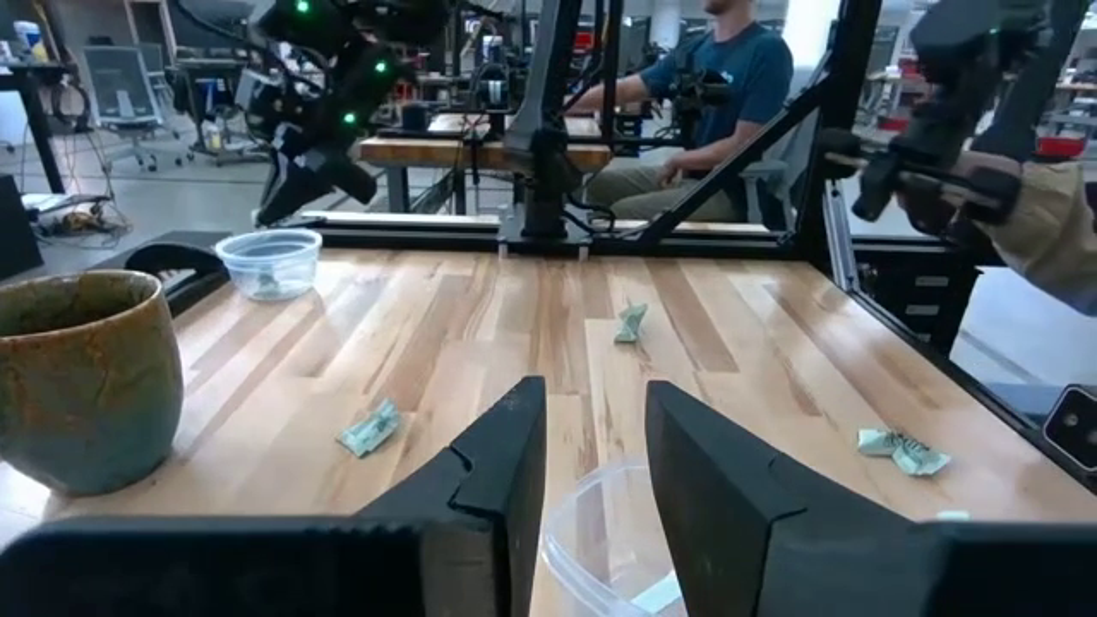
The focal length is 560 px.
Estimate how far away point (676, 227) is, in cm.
74.3
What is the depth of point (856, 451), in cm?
38.8
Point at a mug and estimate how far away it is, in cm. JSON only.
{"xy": [89, 348], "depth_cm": 28.2}
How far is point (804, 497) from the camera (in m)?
0.063
